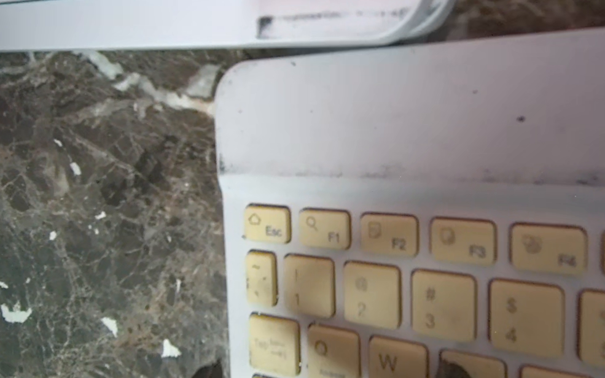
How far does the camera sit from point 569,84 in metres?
0.079

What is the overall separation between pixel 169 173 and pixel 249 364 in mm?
59

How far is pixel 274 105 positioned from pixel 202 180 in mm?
35

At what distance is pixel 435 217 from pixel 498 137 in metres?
0.021

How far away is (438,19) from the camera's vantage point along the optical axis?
88 mm

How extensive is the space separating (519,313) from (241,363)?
75 millimetres

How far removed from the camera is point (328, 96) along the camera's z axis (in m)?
0.103

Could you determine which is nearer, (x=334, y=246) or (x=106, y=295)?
(x=334, y=246)

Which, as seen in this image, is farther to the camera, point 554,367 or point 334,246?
point 334,246

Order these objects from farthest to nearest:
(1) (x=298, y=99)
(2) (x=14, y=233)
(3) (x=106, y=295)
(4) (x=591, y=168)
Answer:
1. (2) (x=14, y=233)
2. (3) (x=106, y=295)
3. (1) (x=298, y=99)
4. (4) (x=591, y=168)

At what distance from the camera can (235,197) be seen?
4.69 inches

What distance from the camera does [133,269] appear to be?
0.485 ft

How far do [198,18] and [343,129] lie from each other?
0.048 m

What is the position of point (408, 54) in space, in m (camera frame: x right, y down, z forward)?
(0.024, -0.028, 0.089)

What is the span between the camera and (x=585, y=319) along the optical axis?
8.3 cm

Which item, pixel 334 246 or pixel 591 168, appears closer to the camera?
pixel 591 168

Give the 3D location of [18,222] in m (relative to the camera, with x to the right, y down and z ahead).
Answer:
(-0.114, 0.012, 0.175)

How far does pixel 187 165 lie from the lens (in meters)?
0.131

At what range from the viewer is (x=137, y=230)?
0.475 ft

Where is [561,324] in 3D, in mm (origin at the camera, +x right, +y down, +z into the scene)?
(53, 26, 85)

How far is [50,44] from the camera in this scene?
0.456 ft

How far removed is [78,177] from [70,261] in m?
0.031

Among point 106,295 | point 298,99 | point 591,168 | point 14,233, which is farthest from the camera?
point 14,233
